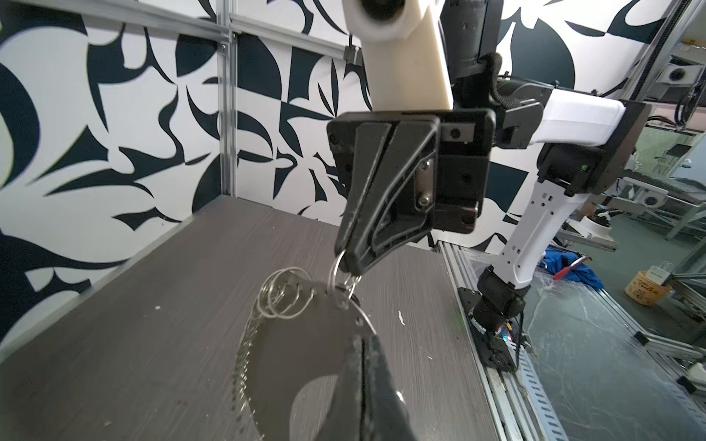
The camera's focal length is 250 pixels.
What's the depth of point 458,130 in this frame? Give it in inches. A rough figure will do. Point 458,130 sits about 6 in away.
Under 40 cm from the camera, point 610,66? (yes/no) No.
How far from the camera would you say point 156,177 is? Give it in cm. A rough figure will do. Maybe 55 cm.
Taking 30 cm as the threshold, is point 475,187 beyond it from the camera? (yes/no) No.
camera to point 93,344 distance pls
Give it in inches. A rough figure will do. Roughly 14 in from the viewpoint.
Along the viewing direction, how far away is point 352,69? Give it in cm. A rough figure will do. That's 66 cm.
